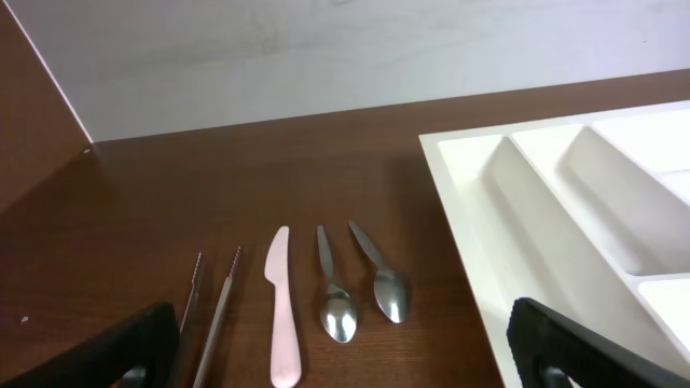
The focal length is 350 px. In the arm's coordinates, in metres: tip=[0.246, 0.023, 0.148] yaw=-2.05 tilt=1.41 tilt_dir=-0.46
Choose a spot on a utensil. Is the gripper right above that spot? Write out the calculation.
Utensil: pixel (389, 286)
Where the gripper would land: below the picture
Gap right in the picture ~ 0.016 m
Gap up in the picture ~ 0.129 m
Picture right, in the arm's axes = (cos(yaw), sin(yaw)) = (cos(-2.05), sin(-2.05)) = (-0.461, -0.887)
Picture up, in the arm's axes = (-sin(yaw), cos(yaw)) = (0.887, -0.461)
Move = gap right * picture right + gap up * picture up = 0.016 * (-0.461, -0.887) + 0.129 * (0.887, -0.461) = (0.107, -0.074) m
Target = tip + move = (0.246, 0.023) + (0.107, -0.074) = (0.353, -0.051) m
Distance to move = sqrt(0.107**2 + (-0.074)**2) = 0.130 m
Lined up (within 0.02 m)? 0.130 >= 0.02, so no
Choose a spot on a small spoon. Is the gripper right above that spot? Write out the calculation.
Small spoon: pixel (339, 314)
Where the gripper would land: below the picture
Gap right in the picture ~ -0.025 m
Gap up in the picture ~ 0.107 m
Picture right, in the arm's axes = (cos(yaw), sin(yaw)) = (cos(-2.05), sin(-2.05)) = (-0.461, -0.887)
Picture up, in the arm's axes = (-sin(yaw), cos(yaw)) = (0.887, -0.461)
Move = gap right * picture right + gap up * picture up = -0.025 * (-0.461, -0.887) + 0.107 * (0.887, -0.461) = (0.106, -0.027) m
Target = tip + move = (0.246, 0.023) + (0.106, -0.027) = (0.352, -0.004) m
Distance to move = sqrt(0.106**2 + (-0.027)**2) = 0.109 m
Lined up (within 0.02 m)? 0.109 >= 0.02, so no
